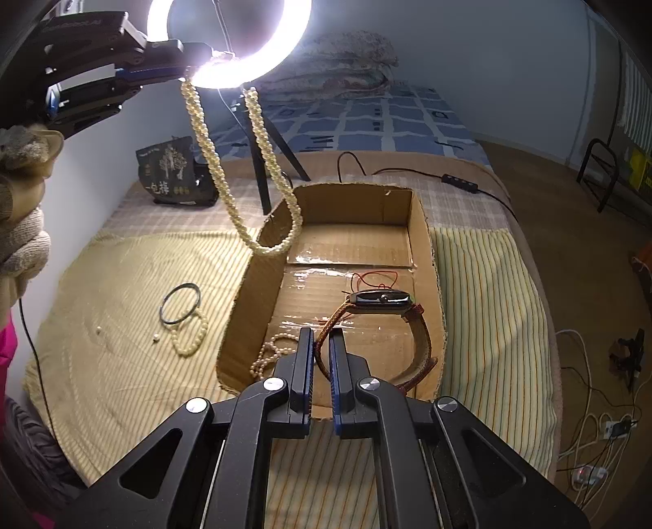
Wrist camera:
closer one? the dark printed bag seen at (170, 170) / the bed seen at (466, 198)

The bed.

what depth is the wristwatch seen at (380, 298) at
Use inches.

4.9 inches.

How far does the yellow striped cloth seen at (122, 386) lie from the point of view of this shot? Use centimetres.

23.2 centimetres.

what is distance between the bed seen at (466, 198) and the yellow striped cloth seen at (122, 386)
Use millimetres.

597 millimetres.

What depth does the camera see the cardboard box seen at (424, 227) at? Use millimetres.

250 millimetres.

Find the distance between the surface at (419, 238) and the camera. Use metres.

0.267 metres.

